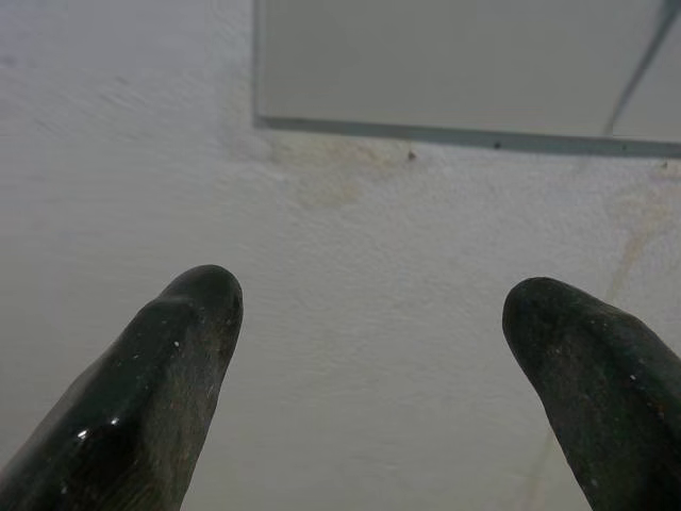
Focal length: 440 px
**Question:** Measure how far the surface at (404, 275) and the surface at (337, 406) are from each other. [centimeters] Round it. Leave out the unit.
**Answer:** 14

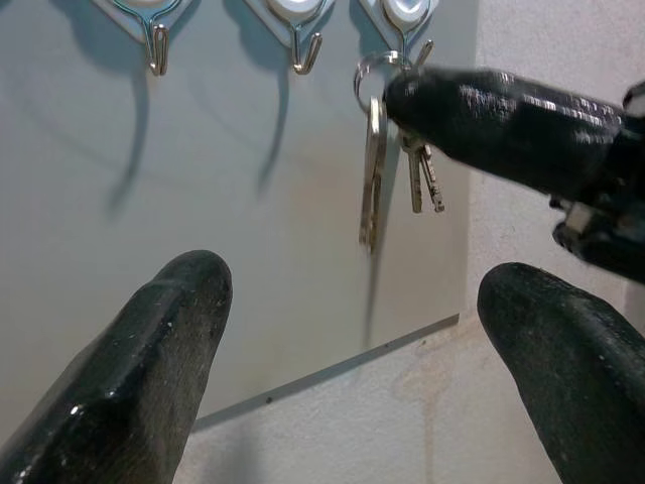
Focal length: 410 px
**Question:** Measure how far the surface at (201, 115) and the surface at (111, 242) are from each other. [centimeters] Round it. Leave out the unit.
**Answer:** 6

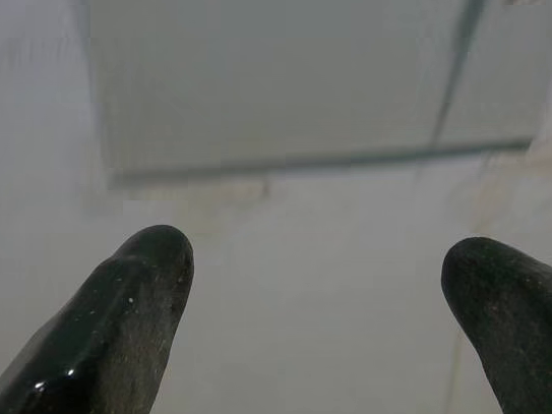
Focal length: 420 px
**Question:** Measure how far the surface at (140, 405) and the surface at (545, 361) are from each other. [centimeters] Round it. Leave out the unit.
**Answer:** 7

